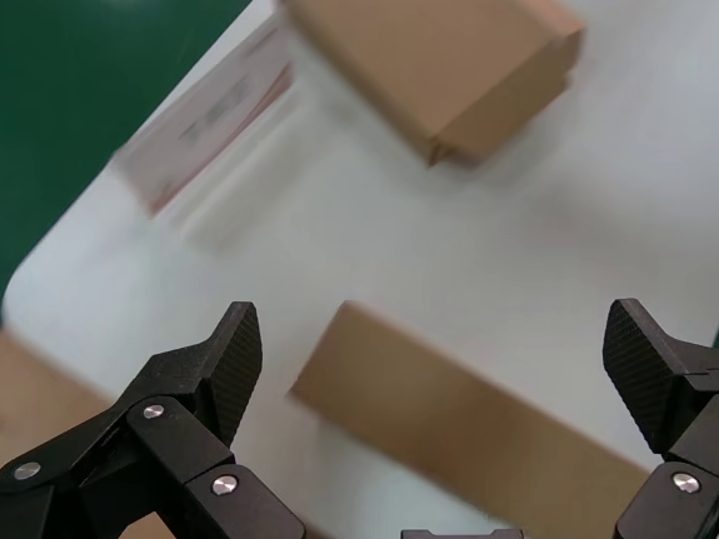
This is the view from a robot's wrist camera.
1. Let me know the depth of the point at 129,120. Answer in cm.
49.6cm
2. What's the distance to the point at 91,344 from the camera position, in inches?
16.7in
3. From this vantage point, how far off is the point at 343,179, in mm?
463mm
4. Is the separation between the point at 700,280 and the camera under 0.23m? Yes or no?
no
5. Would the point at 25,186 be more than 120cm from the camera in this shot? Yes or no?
no
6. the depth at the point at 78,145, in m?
0.488m
